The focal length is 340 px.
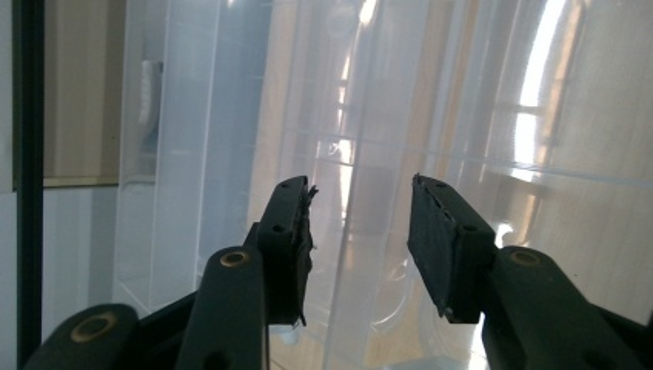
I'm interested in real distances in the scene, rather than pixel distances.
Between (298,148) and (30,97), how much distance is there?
0.70 meters

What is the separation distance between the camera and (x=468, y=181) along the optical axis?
0.853 feet

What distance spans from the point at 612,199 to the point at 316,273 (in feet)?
0.85

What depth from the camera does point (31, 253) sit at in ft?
2.48

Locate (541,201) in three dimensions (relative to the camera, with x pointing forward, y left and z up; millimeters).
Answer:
(231, -149, -12)

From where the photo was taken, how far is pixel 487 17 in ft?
0.81

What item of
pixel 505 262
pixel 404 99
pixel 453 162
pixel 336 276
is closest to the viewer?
pixel 505 262

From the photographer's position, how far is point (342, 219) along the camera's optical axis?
336 mm

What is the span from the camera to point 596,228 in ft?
0.70

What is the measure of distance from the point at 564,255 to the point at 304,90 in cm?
27.4

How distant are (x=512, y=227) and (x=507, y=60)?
120 mm

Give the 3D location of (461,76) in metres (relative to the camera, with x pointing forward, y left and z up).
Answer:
(0.260, -0.105, 0.084)

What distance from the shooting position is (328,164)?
1.130 feet

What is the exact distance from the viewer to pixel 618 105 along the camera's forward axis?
0.20m

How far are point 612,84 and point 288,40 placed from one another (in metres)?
0.29

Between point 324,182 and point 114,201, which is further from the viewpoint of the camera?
point 114,201

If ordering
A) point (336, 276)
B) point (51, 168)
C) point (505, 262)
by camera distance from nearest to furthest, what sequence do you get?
point (505, 262)
point (336, 276)
point (51, 168)

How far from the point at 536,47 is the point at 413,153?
11.4cm

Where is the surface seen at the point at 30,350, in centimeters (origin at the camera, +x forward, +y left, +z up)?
(79.3, 70.7, -39.6)

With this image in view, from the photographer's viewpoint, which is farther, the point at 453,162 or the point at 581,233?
the point at 453,162

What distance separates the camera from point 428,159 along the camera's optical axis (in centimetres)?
28.0

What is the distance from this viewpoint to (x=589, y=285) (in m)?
0.22
